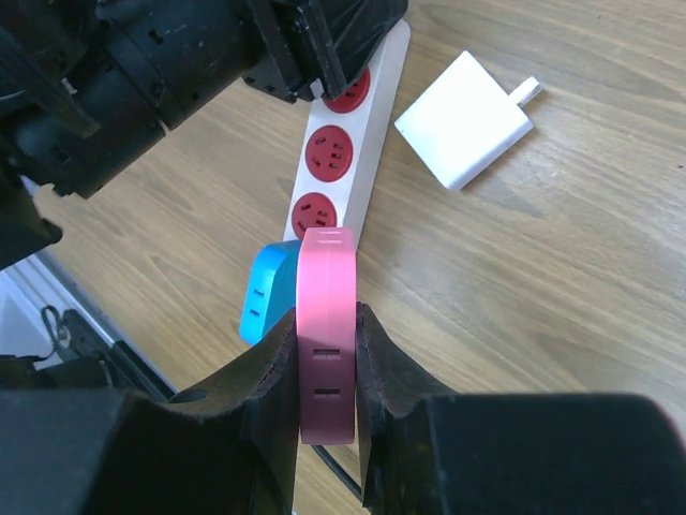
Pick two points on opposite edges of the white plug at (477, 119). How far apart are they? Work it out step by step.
Physical size ≈ 5.5 cm
Endpoints: (437, 79), (506, 149)
Size in pixels = √((506 - 437)² + (149 - 79)²) = 98 px
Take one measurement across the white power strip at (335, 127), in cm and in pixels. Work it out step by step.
Physical size ≈ 5.1 cm
Endpoints: (308, 121), (383, 140)
Size in pixels = √((383 - 308)² + (140 - 121)²) = 77 px
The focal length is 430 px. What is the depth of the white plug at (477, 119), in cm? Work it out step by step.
Distance = focal length × physical size / size in pixels = 430 × 5.5 / 98 = 24.1 cm
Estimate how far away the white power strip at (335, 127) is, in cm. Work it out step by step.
Distance = focal length × physical size / size in pixels = 430 × 5.1 / 77 = 28.5 cm
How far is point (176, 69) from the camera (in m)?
0.17
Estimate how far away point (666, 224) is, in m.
0.21
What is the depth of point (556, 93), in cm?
23.1
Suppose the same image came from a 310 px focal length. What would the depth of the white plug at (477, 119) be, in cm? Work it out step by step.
Distance = focal length × physical size / size in pixels = 310 × 5.5 / 98 = 17.4 cm
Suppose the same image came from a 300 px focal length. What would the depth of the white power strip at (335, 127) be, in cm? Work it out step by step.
Distance = focal length × physical size / size in pixels = 300 × 5.1 / 77 = 19.9 cm
